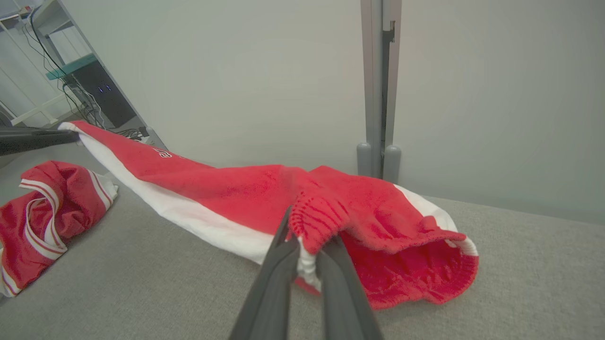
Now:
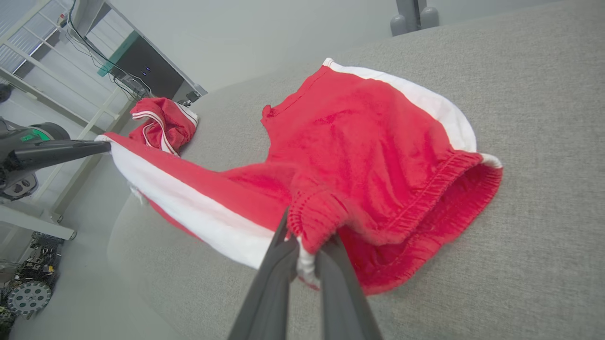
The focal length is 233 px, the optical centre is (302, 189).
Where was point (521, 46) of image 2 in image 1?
[493, 288]
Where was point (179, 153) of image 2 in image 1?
[68, 243]
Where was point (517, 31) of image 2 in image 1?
[489, 260]
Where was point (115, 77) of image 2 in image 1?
[65, 84]
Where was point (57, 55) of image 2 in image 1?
[10, 40]
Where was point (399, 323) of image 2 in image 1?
out of view
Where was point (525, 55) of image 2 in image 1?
[498, 308]
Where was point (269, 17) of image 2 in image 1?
[243, 99]
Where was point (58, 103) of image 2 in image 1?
out of view
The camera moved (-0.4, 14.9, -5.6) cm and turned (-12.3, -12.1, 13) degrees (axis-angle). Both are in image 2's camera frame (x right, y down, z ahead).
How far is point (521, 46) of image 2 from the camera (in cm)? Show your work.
Same point in image 1: (493, 288)
Lens distortion: too large to triangulate
Depth ≈ 22.4 cm
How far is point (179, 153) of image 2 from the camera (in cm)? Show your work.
Same point in image 1: (68, 243)
Lens distortion: too large to triangulate
Depth ≈ 48.9 cm
